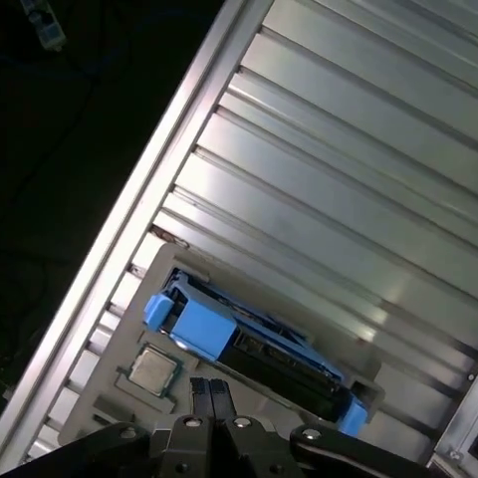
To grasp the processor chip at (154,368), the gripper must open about 4 centimeters.
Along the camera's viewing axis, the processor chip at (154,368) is 33 centimeters out.
